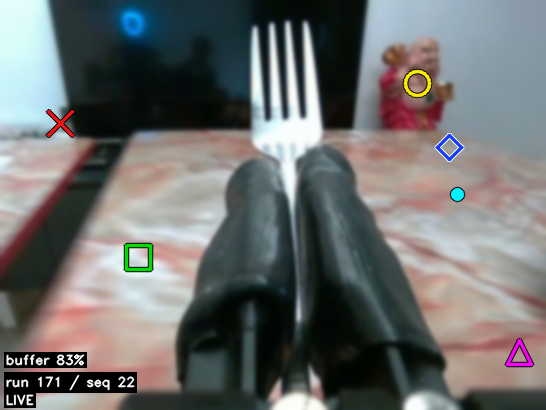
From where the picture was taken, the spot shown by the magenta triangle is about 261 millimeters away.
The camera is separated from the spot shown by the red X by 1261 millimeters.
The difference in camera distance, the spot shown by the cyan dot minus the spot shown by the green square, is 265 millimeters.
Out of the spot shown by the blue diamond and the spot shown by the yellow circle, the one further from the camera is the spot shown by the yellow circle.
